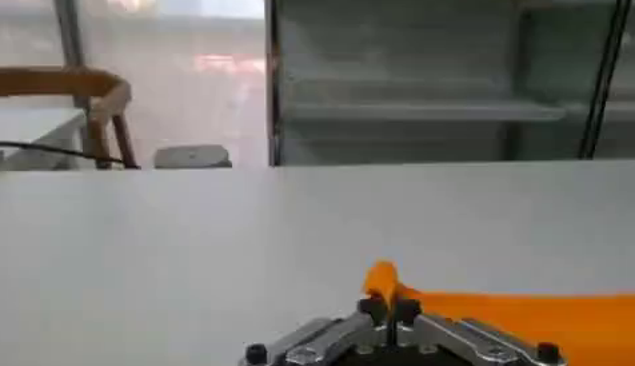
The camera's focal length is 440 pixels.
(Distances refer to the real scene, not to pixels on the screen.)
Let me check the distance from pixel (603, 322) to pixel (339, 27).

141 cm or so.

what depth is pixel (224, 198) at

I'd say 48 cm.

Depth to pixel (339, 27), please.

That's 153 cm.

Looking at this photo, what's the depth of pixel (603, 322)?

The depth is 27 cm.

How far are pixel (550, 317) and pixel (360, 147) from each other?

Estimated: 141 cm.

